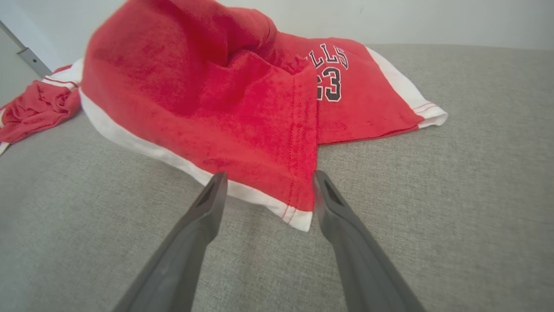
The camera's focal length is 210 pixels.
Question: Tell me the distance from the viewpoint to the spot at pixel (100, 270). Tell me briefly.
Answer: From where the picture was taken, the spot at pixel (100, 270) is about 14.8 centimetres away.

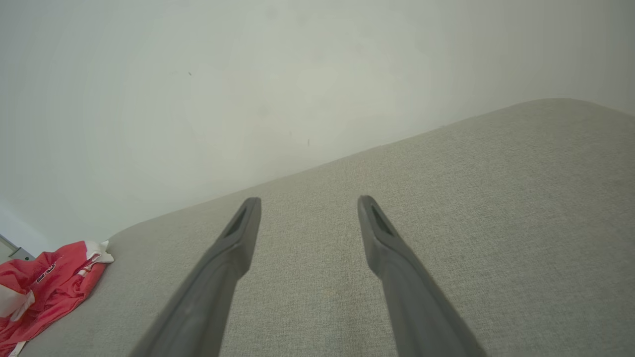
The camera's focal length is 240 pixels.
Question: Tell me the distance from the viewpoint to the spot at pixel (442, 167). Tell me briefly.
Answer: From where the picture was taken, the spot at pixel (442, 167) is about 31.0 centimetres away.

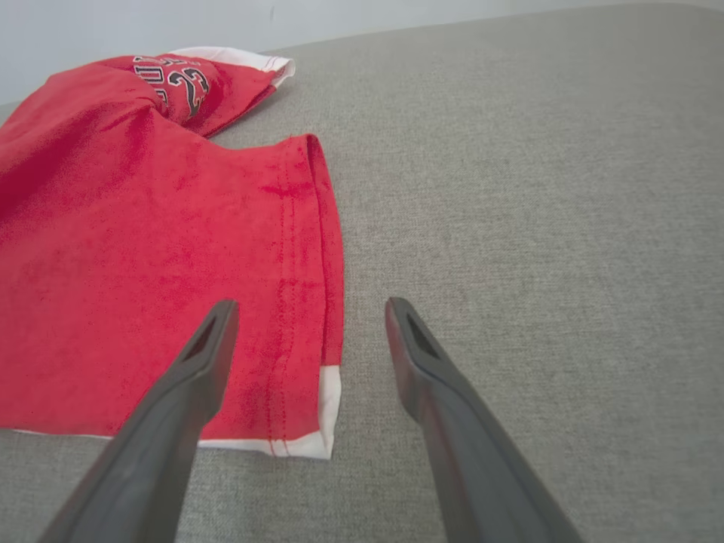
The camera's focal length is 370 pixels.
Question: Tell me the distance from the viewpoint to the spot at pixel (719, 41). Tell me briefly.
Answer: From where the picture was taken, the spot at pixel (719, 41) is about 28.3 centimetres away.

